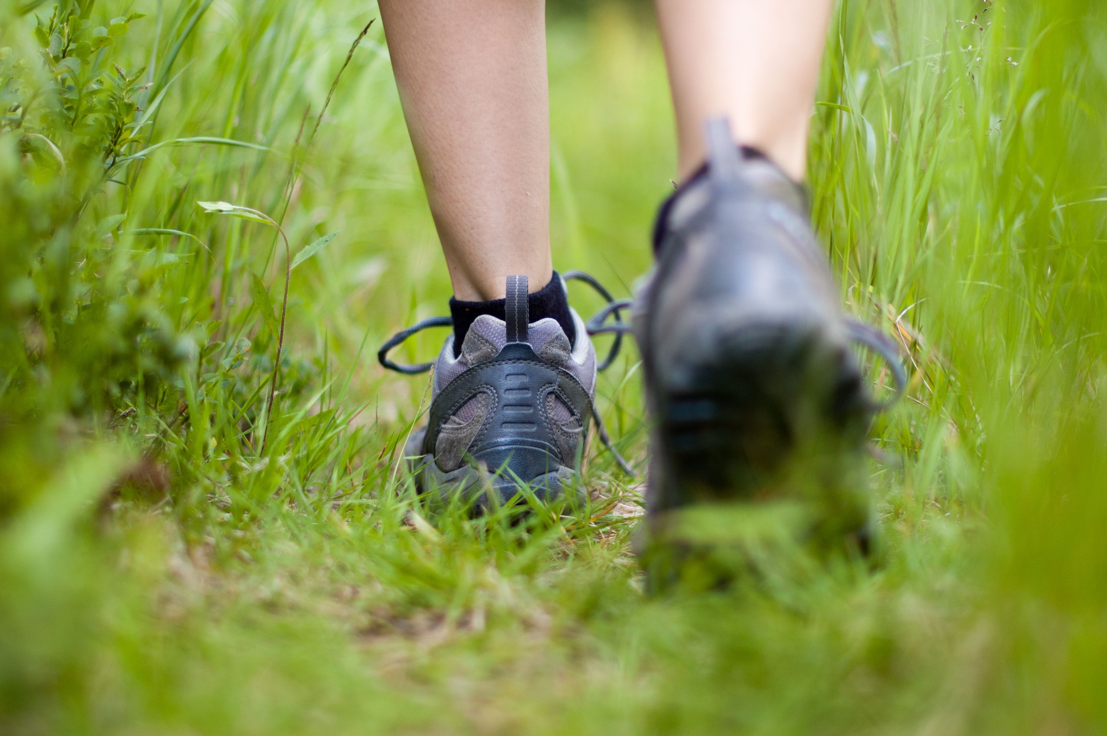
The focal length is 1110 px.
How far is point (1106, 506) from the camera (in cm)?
39.2
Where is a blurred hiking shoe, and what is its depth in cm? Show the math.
Location: (749, 365)
Endpoints: (726, 123), (766, 538)
Apparent size = sqrt((766 - 726)**2 + (538 - 123)**2) = 417 px
Real size ~ 15.8 cm
Depth = focal length * real size / apparent size = 1110 * 15.8 / 417 = 42.1 cm
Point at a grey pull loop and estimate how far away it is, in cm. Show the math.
Location: (722, 153)
Endpoints: (715, 117), (728, 184)
Apparent size = sqrt((728 - 715)**2 + (184 - 117)**2) = 68 px
Real size ~ 2.7 cm
Depth = focal length * real size / apparent size = 1110 * 2.7 / 68 = 44.1 cm
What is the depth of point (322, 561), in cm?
49.0
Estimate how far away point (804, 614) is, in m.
0.42
